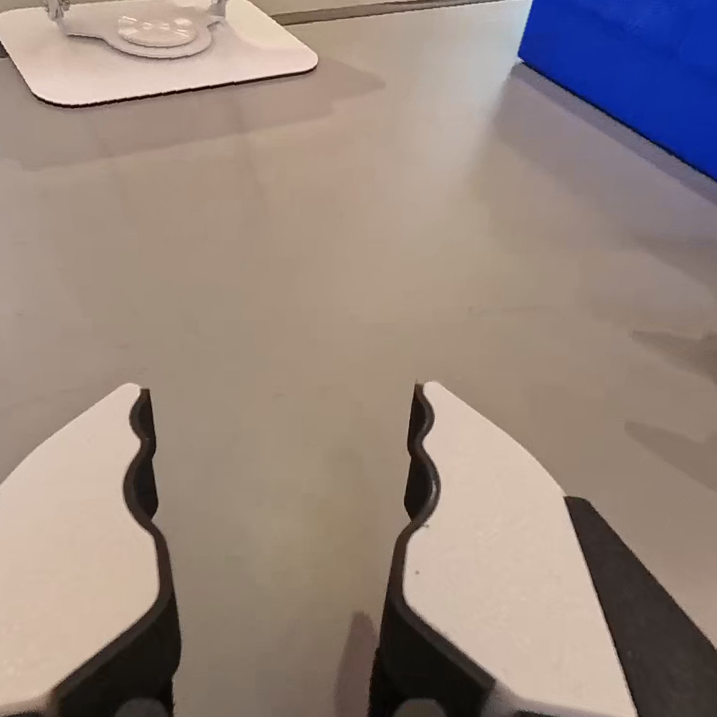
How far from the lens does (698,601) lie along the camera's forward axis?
0.204 meters

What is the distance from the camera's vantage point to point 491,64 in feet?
1.741

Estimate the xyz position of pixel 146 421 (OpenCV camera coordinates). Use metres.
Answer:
(-0.048, 0.014, 0.113)

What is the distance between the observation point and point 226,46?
1.502ft

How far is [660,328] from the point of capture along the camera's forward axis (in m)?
0.312

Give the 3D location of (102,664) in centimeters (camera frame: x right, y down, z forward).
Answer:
(-3.1, 3.7, 5.6)

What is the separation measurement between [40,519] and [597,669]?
8.0cm

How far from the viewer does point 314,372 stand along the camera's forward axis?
24.4 centimetres

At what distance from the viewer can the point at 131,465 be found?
89 millimetres

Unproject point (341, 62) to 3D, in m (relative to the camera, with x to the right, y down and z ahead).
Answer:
(-0.020, -0.241, 0.482)

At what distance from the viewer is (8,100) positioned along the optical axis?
1.171 feet

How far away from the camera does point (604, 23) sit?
0.467 metres

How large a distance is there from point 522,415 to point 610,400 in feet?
0.154

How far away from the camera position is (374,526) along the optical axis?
19.7cm

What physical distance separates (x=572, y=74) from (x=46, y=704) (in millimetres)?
562

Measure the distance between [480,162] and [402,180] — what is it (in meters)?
0.066

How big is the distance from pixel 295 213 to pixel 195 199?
5.9 cm
